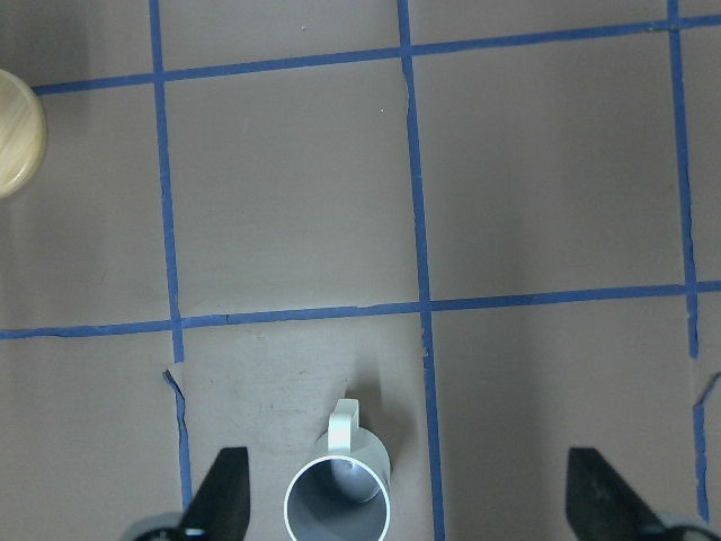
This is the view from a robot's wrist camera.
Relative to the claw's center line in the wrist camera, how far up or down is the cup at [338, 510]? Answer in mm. Shift 190mm down to line up.
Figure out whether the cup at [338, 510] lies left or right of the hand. Should be left.
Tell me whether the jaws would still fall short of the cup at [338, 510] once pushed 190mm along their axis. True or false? True.
